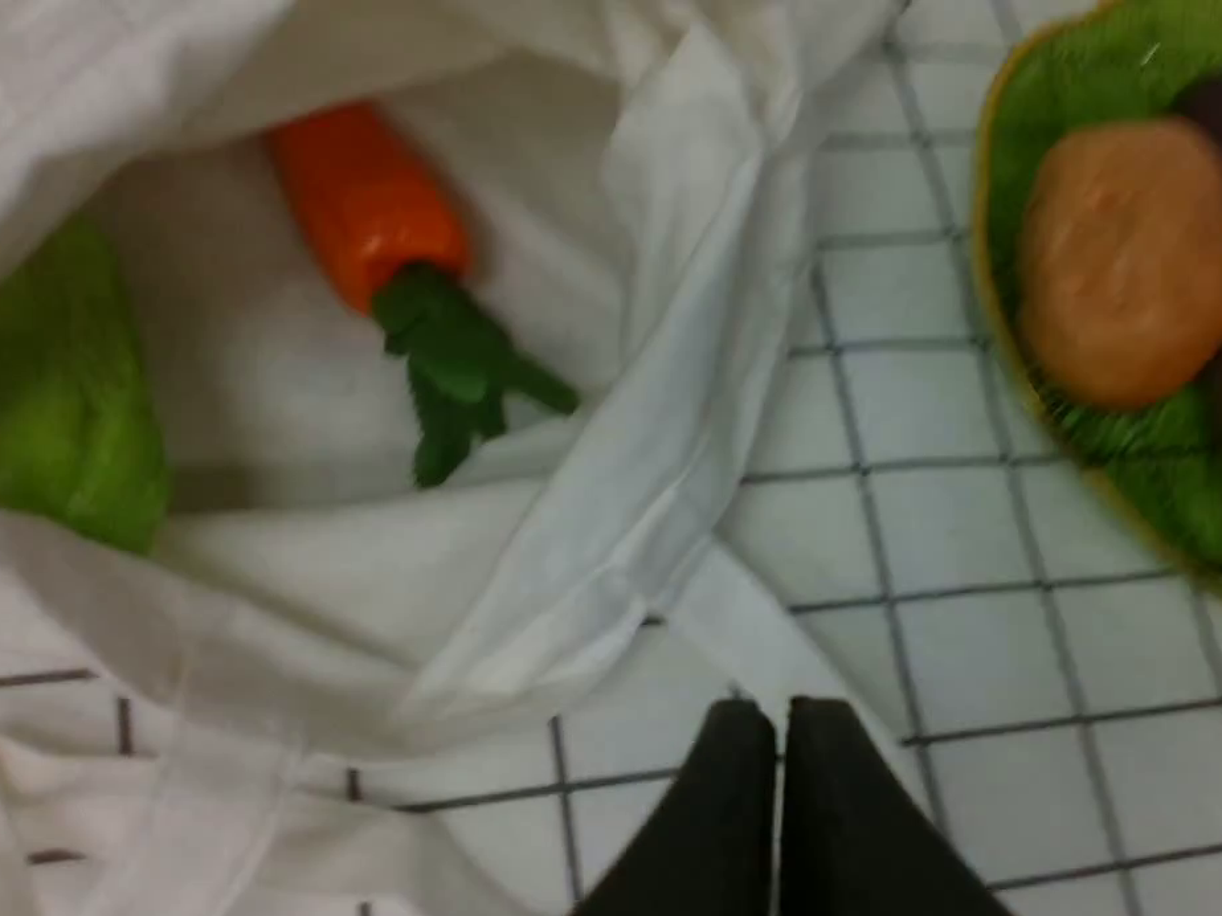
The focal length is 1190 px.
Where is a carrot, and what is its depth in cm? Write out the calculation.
Pixel: (374, 209)
Edge pixels: (304, 233), (431, 170)
Span in the image = √((431 - 304)² + (233 - 170)²) = 142 px
Actual span ≈ 3.7 cm
Depth = focal length × actual span / span in the image = 1190 × 3.7 / 142 = 31.0 cm
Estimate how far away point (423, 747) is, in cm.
26.5
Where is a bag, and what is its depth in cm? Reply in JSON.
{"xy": [356, 620], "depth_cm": 27.9}
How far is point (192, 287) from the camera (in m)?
0.315
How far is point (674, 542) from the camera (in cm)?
28.3
